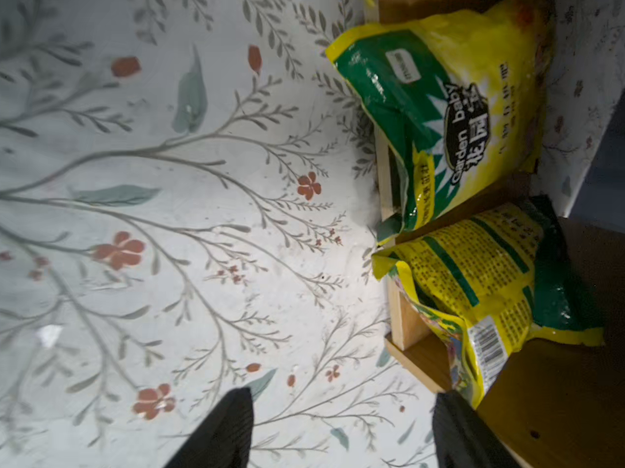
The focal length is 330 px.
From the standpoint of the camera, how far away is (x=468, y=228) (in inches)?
7.80

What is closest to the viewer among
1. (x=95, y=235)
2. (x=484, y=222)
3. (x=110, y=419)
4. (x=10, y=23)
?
(x=10, y=23)

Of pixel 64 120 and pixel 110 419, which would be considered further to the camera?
pixel 110 419

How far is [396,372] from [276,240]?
0.165m

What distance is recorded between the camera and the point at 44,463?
159 mm

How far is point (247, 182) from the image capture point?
164 millimetres

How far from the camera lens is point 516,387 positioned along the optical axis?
20.0cm

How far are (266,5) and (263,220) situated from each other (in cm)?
9.2

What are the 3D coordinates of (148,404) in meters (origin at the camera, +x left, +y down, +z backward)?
(0.078, 0.077, -0.174)

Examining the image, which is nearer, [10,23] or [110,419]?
[10,23]

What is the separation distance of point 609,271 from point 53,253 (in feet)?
1.215

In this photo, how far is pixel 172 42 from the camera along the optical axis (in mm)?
133

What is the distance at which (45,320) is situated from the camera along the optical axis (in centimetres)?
14.2

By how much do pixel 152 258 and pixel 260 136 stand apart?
70mm

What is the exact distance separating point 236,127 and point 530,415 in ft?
0.723

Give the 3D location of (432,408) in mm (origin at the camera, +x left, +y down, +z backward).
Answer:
(-119, 159, -319)

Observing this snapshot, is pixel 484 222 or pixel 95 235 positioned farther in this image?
pixel 484 222

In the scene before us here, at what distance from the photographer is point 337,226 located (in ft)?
0.648

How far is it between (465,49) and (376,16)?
4.5cm

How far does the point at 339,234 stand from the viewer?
0.200m

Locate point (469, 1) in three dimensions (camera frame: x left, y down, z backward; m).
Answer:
(-0.086, -0.118, -0.166)

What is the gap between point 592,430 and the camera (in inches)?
6.66

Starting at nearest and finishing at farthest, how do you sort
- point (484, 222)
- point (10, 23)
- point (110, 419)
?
point (10, 23)
point (110, 419)
point (484, 222)
